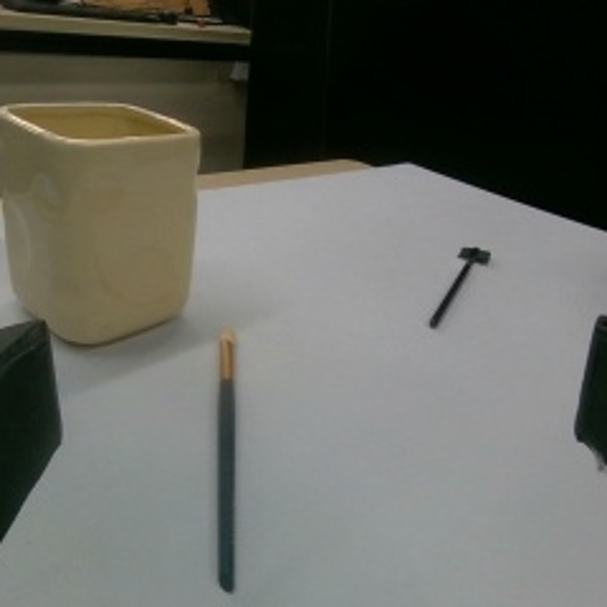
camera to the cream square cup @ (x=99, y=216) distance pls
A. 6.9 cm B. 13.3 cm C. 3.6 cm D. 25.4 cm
D.
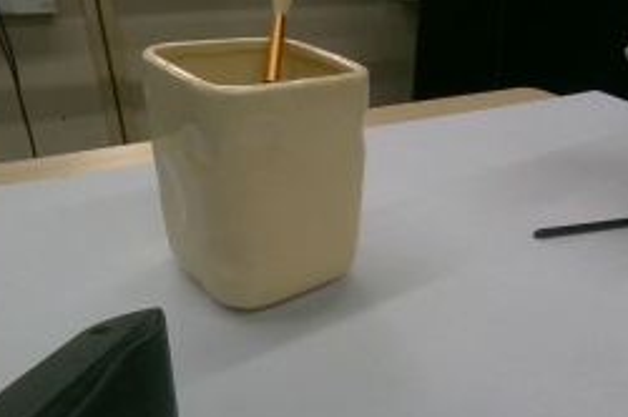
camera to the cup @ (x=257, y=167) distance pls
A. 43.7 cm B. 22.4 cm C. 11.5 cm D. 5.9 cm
B.
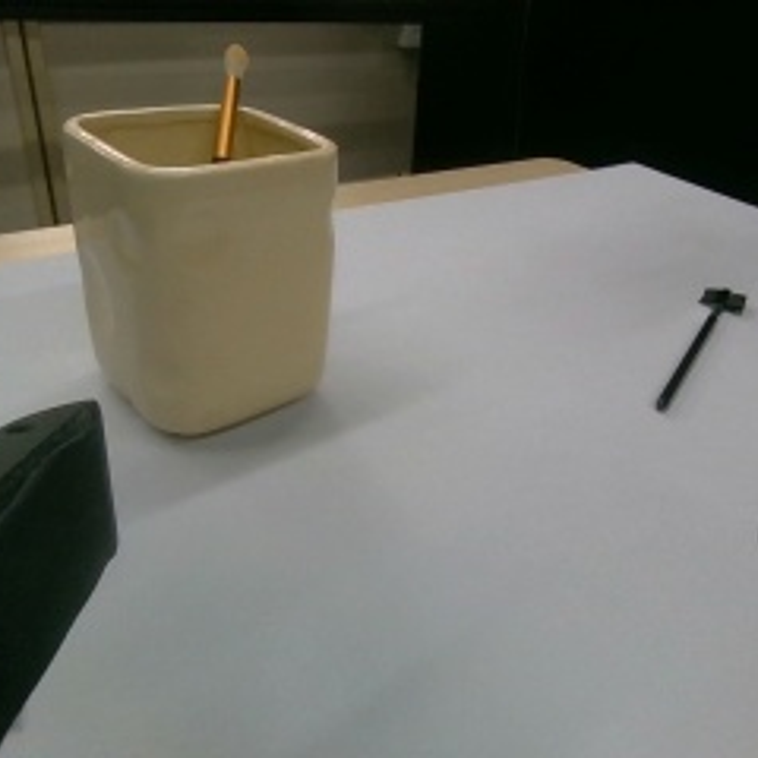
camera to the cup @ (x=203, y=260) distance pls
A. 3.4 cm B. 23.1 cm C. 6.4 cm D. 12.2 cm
B.
